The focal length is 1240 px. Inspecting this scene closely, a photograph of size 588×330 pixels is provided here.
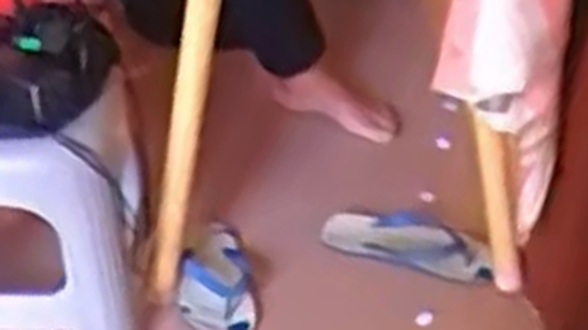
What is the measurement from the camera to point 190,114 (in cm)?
157.7

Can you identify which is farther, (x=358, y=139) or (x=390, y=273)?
(x=358, y=139)

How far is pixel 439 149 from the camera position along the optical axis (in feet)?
6.54

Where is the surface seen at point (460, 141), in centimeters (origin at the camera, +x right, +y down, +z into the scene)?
(26.6, -3.8, 202.5)

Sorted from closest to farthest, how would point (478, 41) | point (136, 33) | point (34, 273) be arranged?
point (478, 41), point (34, 273), point (136, 33)

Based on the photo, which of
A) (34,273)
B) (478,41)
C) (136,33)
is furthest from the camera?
(136,33)

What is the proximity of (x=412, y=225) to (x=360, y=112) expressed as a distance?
1.034 feet

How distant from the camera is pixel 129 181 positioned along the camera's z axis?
4.841 ft

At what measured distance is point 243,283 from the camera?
5.431ft

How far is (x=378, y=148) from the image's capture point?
2.00 meters

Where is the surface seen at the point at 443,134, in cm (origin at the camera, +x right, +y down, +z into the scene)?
(23.6, -4.8, 199.5)

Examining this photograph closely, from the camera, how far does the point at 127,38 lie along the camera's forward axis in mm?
1809

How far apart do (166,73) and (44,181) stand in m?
0.45

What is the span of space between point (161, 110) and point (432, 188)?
47.9 centimetres

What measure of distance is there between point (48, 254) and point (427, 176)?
661 millimetres

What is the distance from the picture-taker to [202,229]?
171.8cm

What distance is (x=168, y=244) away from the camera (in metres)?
1.62

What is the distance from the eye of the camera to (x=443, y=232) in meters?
1.75

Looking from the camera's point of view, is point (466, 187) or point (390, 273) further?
point (466, 187)

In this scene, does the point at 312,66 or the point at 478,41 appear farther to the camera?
the point at 312,66

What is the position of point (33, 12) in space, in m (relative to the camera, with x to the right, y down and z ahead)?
(-0.318, -0.186, 1.503)

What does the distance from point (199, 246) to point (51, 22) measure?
40.3 centimetres

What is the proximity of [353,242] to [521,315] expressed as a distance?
249 millimetres
